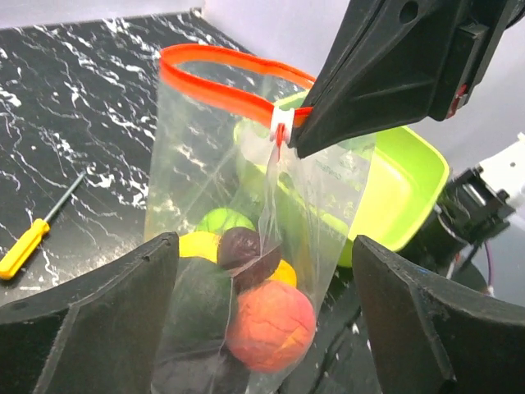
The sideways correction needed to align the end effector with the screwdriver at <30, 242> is 9.2 in left.
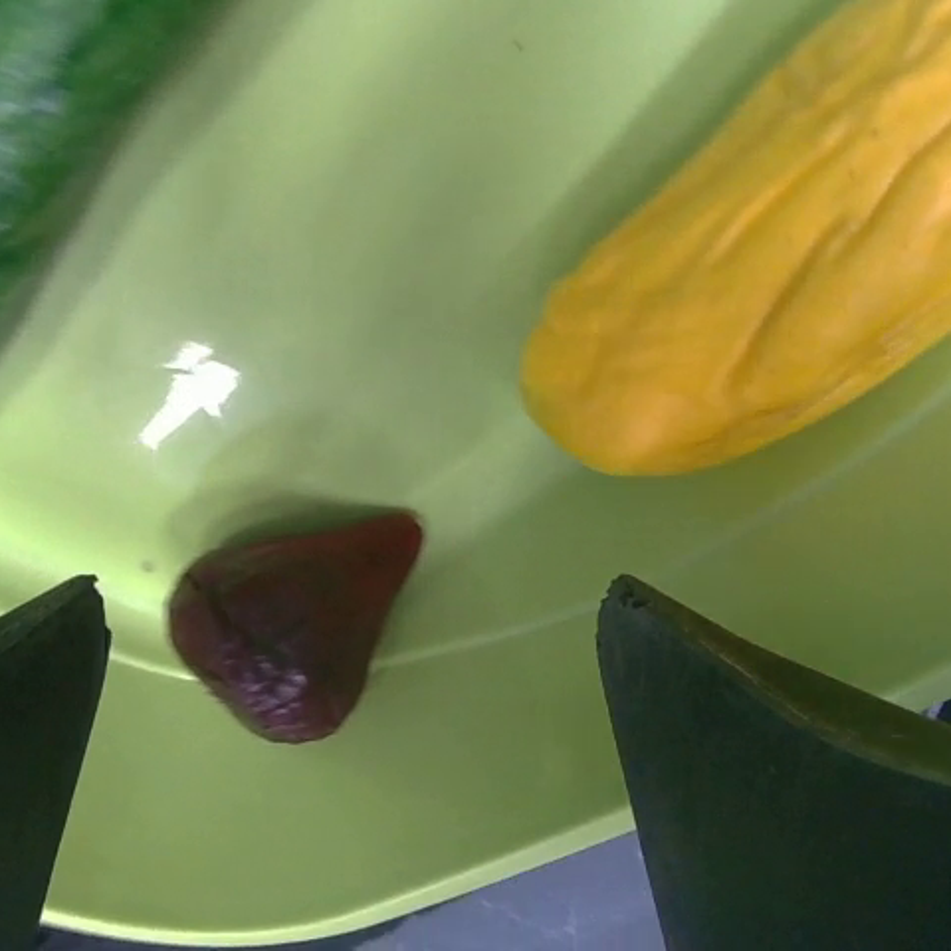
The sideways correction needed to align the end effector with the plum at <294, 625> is 0.5 in left.
